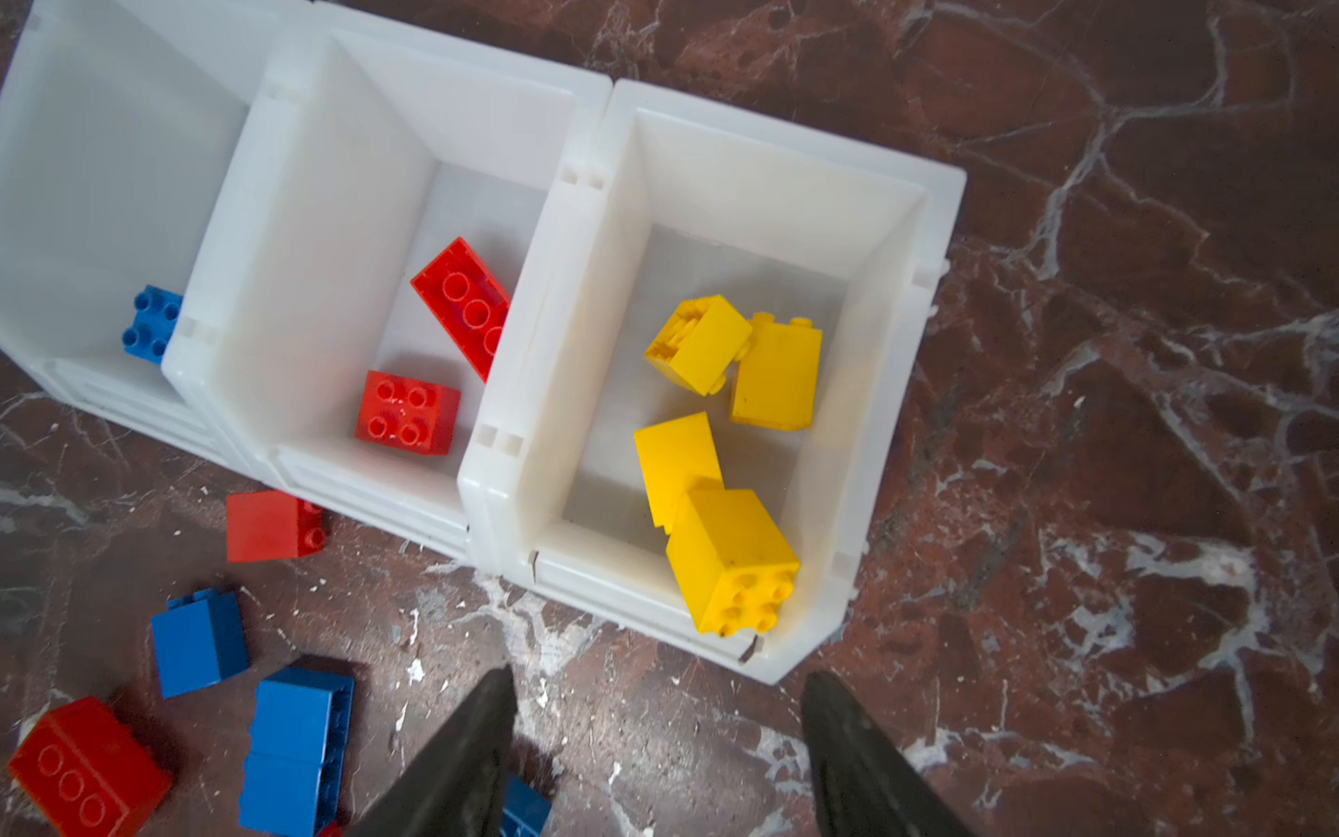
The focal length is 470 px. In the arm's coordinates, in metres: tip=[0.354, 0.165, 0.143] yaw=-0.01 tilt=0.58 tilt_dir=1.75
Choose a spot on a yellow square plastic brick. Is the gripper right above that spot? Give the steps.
Yellow square plastic brick: at (732, 559)
Going straight down, the gripper lands at: (677, 584)
Gap right in the image ≈ 0.020 m
Gap up in the image ≈ 0.013 m
Image right, in the arm's axes = (cos(yaw), sin(yaw)) = (cos(-0.01), sin(-0.01)) = (1.000, -0.010)
Image up, in the arm's axes = (-sin(yaw), cos(yaw)) = (0.010, 1.000)
Move = gap right * image right + gap up * image up = 0.020 * (1.000, -0.010) + 0.013 * (0.010, 1.000) = (0.020, 0.013) m
Goal = tip + move = (0.354, 0.165) + (0.020, 0.013) = (0.374, 0.178) m
Distance to move = sqrt(0.020^2 + 0.013^2) = 0.024 m
Lined up (within 0.02 m)? 0.024 >= 0.02, so no
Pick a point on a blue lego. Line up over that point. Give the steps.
Blue lego: at (197, 632)
Going straight down, the gripper lands at: (677, 584)
Gap right in the image ≈ -0.239 m
Gap up in the image ≈ -0.032 m
Image right, in the arm's axes = (cos(yaw), sin(yaw)) = (cos(-0.01), sin(-0.01)) = (1.000, -0.010)
Image up, in the arm's axes = (-sin(yaw), cos(yaw)) = (0.010, 1.000)
Move = gap right * image right + gap up * image up = -0.239 * (1.000, -0.010) + (-0.032) * (0.010, 1.000) = (-0.239, -0.030) m
Goal = tip + move = (0.354, 0.165) + (-0.239, -0.030) = (0.115, 0.135) m
Distance to move = sqrt((-0.239)^2 + (-0.030)^2) = 0.241 m
Lined up before the move (within 0.02 m)? 0.241 >= 0.02, so no
